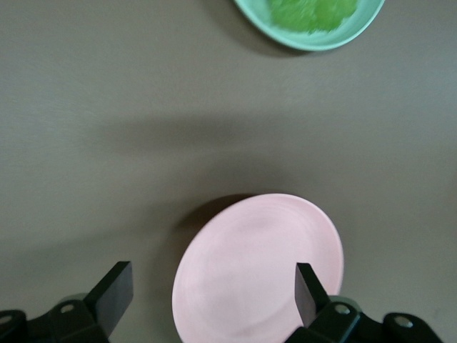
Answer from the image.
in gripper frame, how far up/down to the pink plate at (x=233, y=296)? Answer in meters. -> Down 0.087m.
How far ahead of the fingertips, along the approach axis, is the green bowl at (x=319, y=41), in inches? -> Approximately 5.5in.
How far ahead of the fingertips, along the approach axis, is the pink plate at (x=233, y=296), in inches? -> Approximately 5.4in.
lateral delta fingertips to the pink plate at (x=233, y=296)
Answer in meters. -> Right 0.014m.
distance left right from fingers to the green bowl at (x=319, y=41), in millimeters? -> Right 103mm.
